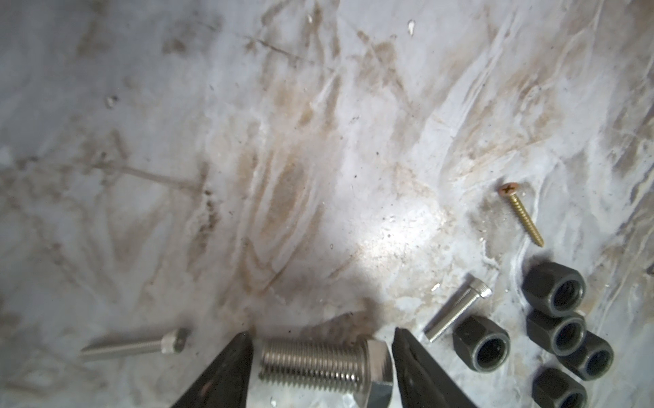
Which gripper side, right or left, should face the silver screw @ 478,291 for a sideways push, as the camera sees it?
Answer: right
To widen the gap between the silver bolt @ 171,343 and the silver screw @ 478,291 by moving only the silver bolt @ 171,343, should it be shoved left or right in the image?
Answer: left
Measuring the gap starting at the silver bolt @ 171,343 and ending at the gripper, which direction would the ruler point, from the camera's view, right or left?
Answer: right
